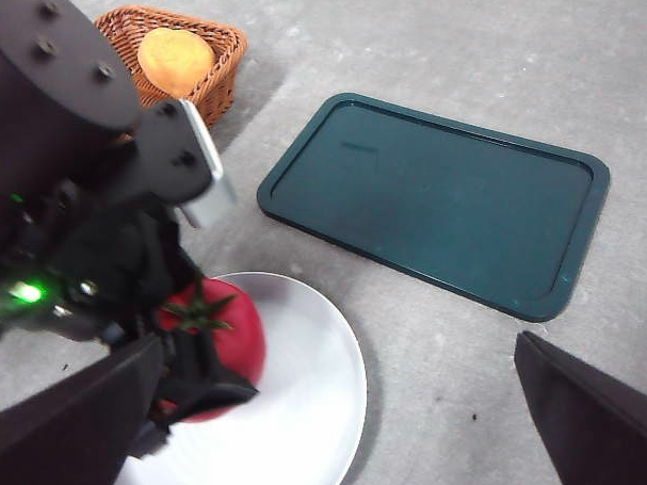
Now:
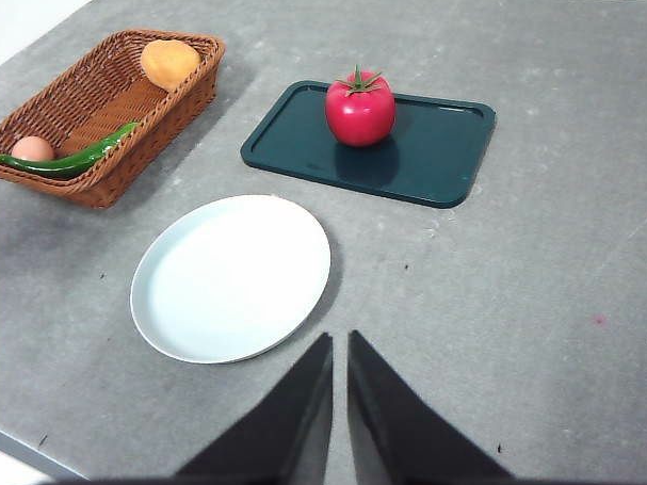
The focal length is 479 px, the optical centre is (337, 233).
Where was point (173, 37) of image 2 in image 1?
[182, 23]
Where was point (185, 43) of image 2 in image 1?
[197, 33]
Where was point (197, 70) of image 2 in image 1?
[208, 77]
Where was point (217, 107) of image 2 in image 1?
[235, 118]
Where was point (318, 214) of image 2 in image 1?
[351, 307]
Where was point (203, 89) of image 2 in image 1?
[215, 98]
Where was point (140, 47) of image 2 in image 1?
[142, 30]
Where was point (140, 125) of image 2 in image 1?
hidden
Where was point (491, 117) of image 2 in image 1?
[604, 178]
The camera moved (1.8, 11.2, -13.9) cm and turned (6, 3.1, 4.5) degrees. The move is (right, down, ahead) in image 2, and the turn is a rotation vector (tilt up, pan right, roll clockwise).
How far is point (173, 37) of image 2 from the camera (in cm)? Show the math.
In image 1: (182, 23)
Lens distortion: small
With the camera's turn undone = (182, 23) rotated by (-6, -3.1, -4.5) degrees = (145, 90)
Disparity in y = 90 - 37 = 53 px
Pixels from centre = 90 - 233 = -143 px
Depth = (focal length * move down - pixels from centre * move ahead) / disparity = (479 * 11.2 - (-143) * (-13.9)) / 53 = (5364.8 - 1987.7) / 53 = 3377.1 / 53 = 63.7 cm
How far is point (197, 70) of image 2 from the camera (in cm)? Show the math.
In image 1: (208, 77)
Lens distortion: small
With the camera's turn undone = (208, 77) rotated by (-6, -3.1, -4.5) degrees = (174, 140)
Disparity in y = 140 - 70 = 70 px
Pixels from centre = 140 - 233 = -93 px
Depth = (focal length * move down - pixels from centre * move ahead) / disparity = (479 * 11.2 - (-93) * (-13.9)) / 70 = (5364.8 - 1292.7) / 70 = 4072.1 / 70 = 58.2 cm
